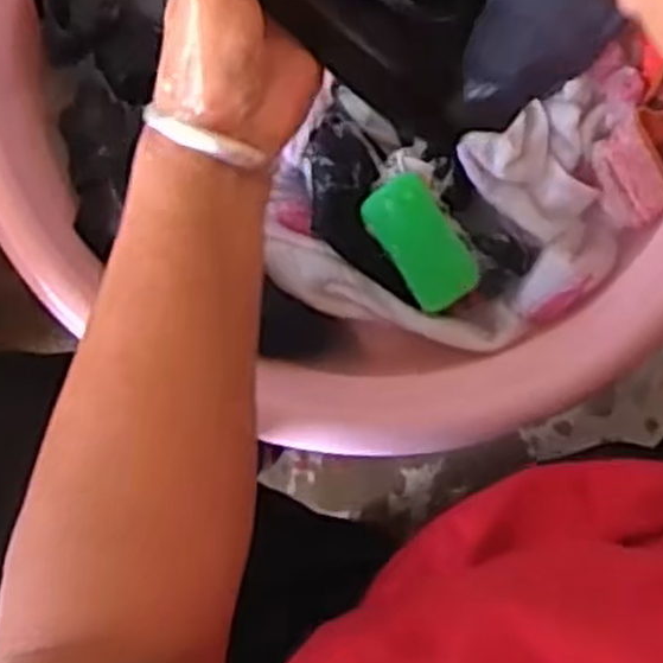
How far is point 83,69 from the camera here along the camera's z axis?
0.68 metres

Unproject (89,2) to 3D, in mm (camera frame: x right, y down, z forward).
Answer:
(-173, -236, 676)

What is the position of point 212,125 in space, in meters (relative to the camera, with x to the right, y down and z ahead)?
(-0.050, -0.088, 0.398)

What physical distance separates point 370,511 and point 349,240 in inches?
12.10

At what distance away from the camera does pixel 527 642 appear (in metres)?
0.32

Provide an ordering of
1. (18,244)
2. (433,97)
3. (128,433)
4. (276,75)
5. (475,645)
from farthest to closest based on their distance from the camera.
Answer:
(18,244) > (433,97) > (276,75) > (128,433) > (475,645)

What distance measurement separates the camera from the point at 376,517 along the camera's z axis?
35.13 inches

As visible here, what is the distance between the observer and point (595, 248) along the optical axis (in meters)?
0.71

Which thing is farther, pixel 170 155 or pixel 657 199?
pixel 657 199

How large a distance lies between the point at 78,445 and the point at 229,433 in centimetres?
5.9

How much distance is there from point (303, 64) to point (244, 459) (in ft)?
0.58

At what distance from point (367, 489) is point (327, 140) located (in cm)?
34.9

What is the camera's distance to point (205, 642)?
37.2cm

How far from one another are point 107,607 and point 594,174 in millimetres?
491

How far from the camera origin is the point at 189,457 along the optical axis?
1.259 feet

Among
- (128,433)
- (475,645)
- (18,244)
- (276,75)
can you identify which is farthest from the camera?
(18,244)

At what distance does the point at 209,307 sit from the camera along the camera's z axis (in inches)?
15.76

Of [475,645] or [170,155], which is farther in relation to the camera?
[170,155]

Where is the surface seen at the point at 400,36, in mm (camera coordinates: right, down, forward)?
(33, -142, 440)

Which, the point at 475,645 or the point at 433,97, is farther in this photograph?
the point at 433,97

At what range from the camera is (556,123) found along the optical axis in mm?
688

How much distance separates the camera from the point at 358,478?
0.89 m

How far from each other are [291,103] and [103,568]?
21.0 centimetres
